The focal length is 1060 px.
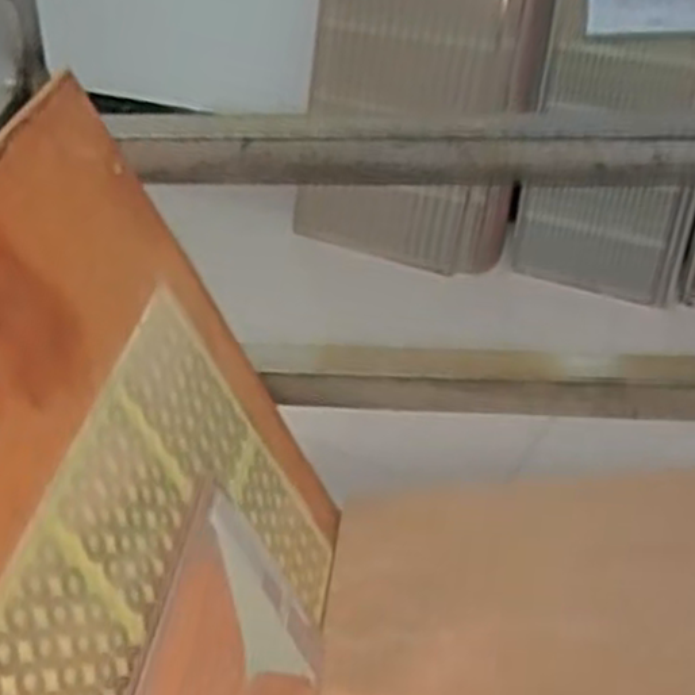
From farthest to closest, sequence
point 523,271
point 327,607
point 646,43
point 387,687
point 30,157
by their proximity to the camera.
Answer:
point 523,271
point 646,43
point 327,607
point 387,687
point 30,157

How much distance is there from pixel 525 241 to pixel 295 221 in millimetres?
428

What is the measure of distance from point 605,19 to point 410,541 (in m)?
1.080

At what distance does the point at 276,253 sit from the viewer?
2.007m

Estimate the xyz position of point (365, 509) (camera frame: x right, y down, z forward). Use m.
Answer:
(0.016, 0.144, 0.939)

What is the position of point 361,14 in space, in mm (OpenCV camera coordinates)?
(21, -559, 1846)

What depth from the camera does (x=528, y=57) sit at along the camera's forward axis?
1712mm

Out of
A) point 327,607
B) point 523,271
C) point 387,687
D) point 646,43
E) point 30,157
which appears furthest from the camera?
point 523,271

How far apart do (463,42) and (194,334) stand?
1.124 m

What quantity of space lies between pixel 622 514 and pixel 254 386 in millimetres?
307

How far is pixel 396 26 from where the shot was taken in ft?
5.964

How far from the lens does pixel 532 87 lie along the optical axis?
1.717 meters

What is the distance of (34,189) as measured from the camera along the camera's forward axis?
2.154 feet

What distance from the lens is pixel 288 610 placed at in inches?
29.91

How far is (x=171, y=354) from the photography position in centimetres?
74.7

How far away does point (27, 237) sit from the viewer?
0.628 meters

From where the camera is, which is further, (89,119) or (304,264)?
(304,264)

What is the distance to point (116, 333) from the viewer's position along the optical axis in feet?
2.258

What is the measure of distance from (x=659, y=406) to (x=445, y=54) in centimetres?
104.5

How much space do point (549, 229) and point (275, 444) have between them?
1047 mm

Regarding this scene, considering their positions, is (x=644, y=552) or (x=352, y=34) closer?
(x=644, y=552)

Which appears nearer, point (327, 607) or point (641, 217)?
point (327, 607)

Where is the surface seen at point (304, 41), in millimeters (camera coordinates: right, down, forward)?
(-78, -536, 1913)
